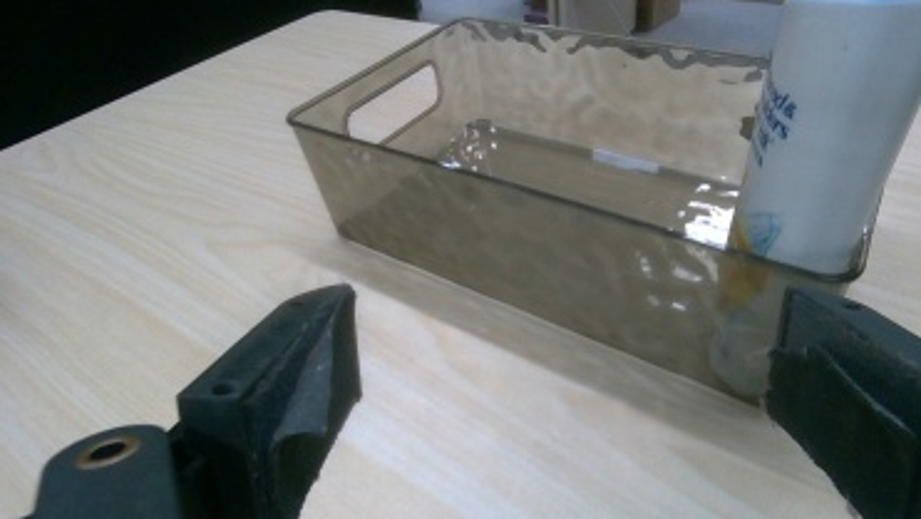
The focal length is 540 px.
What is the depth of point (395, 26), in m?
0.58
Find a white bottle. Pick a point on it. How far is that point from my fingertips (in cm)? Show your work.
Where the fingertips would meet: pixel (555, 306), depth ≈ 11.2 cm
White bottle: pixel (867, 26), depth ≈ 11.9 cm
Ahead = object depth - fingertip depth = 11.9 - 11.2 = 0.7 cm
Right of the fingertips ≈ 7.0 cm
Down from the fingertips ≈ -6.2 cm
Distance = √(ahead² + right² + down²) = √(0.7² + 7.0² + (-6.2)²) = 9.4 cm
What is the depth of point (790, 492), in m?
0.19
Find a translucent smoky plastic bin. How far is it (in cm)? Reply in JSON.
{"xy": [527, 155], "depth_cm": 36.6}
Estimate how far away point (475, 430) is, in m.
0.22
